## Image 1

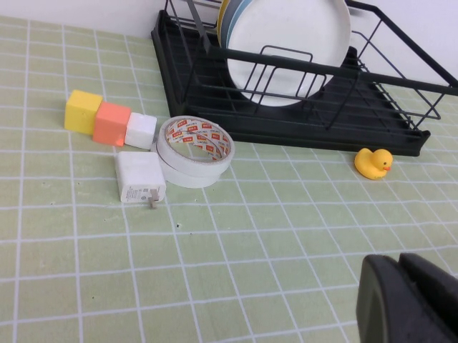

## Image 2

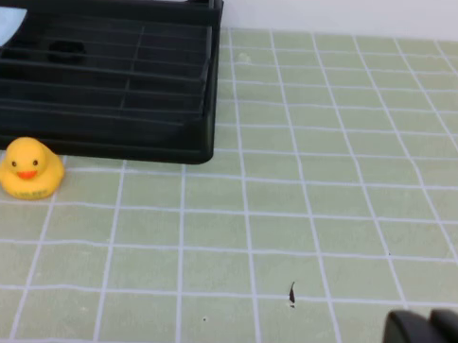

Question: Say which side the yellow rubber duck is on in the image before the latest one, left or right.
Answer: right

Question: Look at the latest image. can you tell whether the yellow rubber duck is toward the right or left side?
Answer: left

